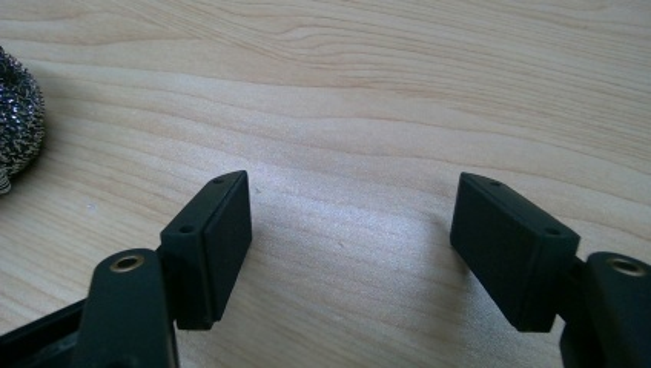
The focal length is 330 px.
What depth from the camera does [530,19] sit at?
0.538ft

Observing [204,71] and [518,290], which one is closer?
[518,290]

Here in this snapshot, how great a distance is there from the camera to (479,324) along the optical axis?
0.096 meters

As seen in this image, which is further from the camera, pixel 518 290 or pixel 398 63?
pixel 398 63

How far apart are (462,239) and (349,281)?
1.39 inches

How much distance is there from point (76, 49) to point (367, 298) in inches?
6.40

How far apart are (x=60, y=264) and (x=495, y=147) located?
153mm

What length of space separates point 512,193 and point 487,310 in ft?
0.129

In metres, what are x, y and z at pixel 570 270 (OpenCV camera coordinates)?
(0.048, 0.017, 0.065)

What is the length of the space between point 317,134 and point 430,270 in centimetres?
6.3

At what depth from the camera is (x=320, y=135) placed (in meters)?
0.128

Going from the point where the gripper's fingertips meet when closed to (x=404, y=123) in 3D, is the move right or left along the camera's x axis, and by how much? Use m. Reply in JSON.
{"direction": "right", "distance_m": 0.023}

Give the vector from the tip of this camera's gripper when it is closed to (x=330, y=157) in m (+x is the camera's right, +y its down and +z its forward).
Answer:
(-0.007, -0.016, 0.011)

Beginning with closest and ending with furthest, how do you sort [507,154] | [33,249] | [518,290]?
[518,290], [33,249], [507,154]

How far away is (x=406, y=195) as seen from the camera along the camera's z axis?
11.6 centimetres

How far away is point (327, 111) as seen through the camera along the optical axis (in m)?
0.134

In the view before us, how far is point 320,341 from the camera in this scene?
93 mm

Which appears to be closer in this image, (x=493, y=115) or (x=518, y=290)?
(x=518, y=290)

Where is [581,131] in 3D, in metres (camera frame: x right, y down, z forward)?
(0.102, -0.021, 0.132)

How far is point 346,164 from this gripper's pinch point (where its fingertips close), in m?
0.017

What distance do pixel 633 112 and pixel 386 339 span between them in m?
0.139

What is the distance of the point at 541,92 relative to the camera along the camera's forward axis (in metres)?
0.141

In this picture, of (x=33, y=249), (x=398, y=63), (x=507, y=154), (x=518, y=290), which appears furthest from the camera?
(x=398, y=63)

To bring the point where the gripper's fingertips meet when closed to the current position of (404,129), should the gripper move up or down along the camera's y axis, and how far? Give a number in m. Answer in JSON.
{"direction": "up", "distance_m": 0.028}

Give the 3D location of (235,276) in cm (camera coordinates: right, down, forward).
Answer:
(-2.2, 2.3, 8.1)

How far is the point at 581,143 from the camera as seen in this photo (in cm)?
12.9

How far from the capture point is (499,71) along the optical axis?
0.481 ft
